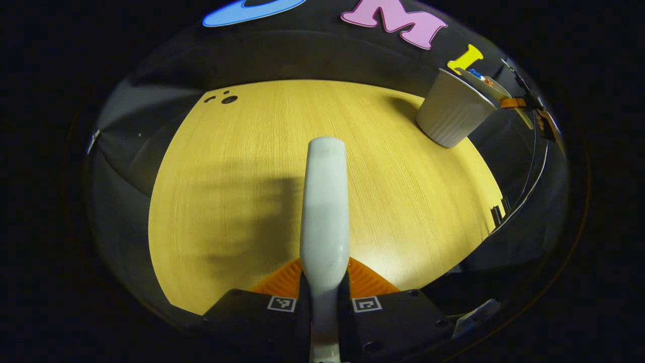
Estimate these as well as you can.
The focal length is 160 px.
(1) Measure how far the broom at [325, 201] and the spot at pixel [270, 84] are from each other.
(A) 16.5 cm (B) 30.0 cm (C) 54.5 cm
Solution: C
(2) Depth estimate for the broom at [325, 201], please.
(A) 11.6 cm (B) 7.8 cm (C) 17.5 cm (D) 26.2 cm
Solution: A
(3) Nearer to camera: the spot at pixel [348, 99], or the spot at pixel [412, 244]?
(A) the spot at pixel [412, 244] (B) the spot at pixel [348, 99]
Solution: A
